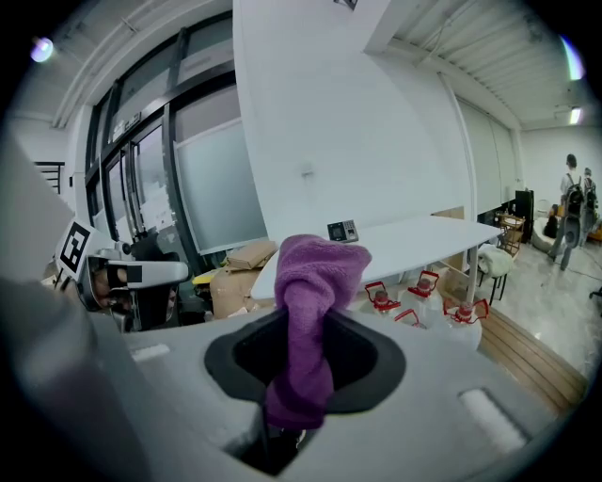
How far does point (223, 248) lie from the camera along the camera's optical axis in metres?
1.411

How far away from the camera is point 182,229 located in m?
1.231

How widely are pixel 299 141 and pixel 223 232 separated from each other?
112.8cm

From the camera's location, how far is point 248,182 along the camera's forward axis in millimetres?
1261

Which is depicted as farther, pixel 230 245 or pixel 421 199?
pixel 230 245

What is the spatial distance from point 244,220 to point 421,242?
140.4cm

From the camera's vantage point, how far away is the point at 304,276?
10.0 cm

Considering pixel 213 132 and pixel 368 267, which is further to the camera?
pixel 213 132

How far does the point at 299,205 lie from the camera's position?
100.9cm

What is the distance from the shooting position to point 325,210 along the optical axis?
102.4cm

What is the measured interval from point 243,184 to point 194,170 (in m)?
0.612

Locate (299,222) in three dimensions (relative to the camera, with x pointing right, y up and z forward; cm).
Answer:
(-2.3, 11.7, 103.4)

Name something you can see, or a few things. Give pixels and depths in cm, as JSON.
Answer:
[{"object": "purple cloth", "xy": [311, 310], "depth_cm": 9.3}]

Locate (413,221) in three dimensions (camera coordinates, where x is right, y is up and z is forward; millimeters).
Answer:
(767, 117, 839)

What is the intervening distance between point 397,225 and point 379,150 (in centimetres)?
60.9

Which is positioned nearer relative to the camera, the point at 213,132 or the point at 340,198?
the point at 340,198

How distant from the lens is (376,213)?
1.042 metres

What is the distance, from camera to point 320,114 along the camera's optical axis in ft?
2.797
